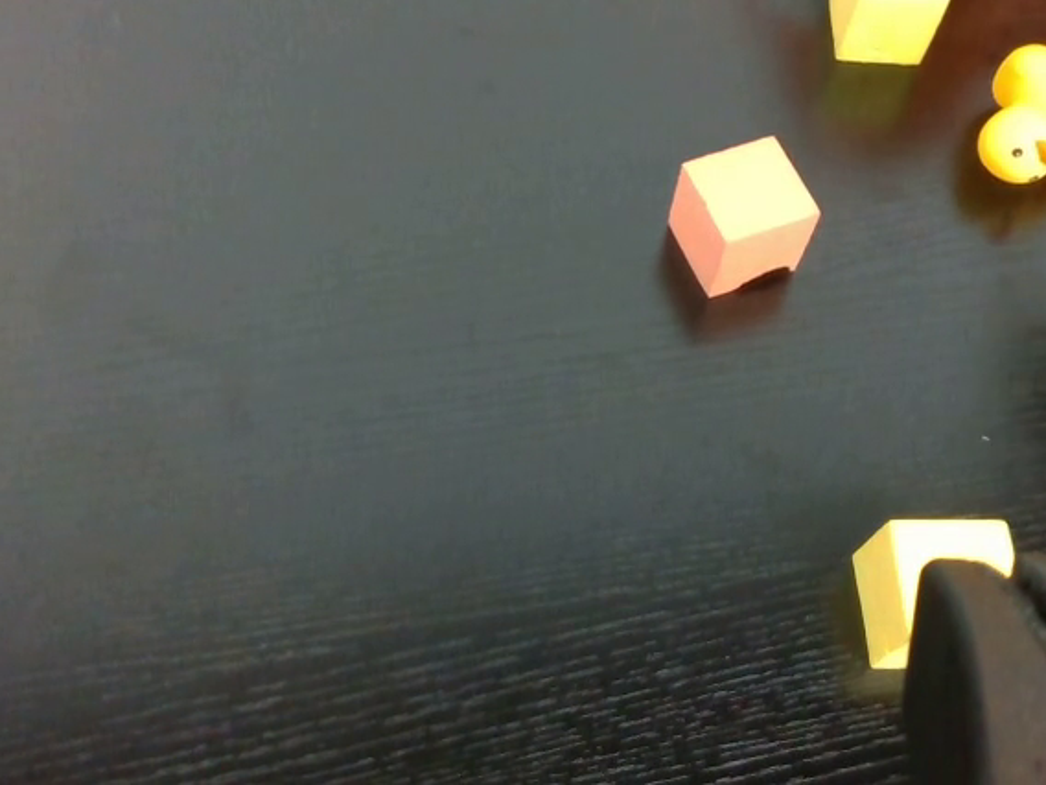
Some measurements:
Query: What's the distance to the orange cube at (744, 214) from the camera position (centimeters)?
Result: roughly 39.1 centimeters
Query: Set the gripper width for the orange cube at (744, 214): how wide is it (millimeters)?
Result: roughly 53 millimeters
